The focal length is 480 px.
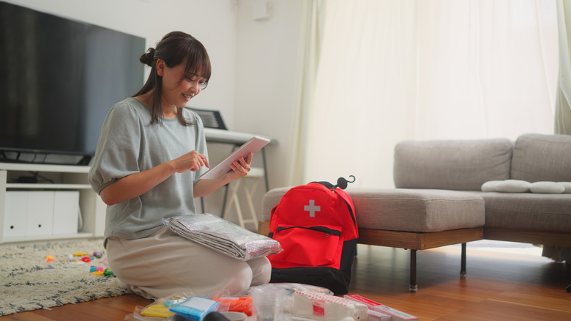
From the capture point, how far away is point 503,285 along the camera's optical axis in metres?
2.03

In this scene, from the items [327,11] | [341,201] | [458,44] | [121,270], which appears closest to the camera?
[121,270]

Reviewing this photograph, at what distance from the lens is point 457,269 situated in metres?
2.45

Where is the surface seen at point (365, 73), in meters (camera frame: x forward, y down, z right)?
(3.88, -0.70, 0.65)

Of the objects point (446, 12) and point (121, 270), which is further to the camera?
point (446, 12)

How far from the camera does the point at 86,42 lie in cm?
334

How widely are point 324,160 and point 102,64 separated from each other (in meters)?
1.88

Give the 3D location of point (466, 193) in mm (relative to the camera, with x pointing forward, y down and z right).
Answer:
(2227, 155, 842)

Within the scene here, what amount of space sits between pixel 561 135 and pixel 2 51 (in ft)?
10.9

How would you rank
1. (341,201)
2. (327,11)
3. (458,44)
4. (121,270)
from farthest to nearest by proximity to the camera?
(327,11) → (458,44) → (341,201) → (121,270)

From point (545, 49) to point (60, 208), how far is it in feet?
10.7

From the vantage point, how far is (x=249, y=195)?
13.8ft

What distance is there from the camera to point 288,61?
4.39 meters

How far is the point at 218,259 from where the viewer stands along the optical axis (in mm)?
1473

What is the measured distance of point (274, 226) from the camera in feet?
6.46

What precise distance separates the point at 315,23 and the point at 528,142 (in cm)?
206

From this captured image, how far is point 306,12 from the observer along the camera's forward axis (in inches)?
164

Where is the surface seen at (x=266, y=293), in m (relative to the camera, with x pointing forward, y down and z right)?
(1.51, 0.42, -0.06)

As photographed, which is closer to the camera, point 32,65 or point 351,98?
point 32,65

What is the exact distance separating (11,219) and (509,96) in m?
3.24

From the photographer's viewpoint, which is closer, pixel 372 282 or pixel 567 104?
pixel 372 282

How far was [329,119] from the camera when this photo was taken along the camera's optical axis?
4.07m

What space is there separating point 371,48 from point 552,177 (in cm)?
177
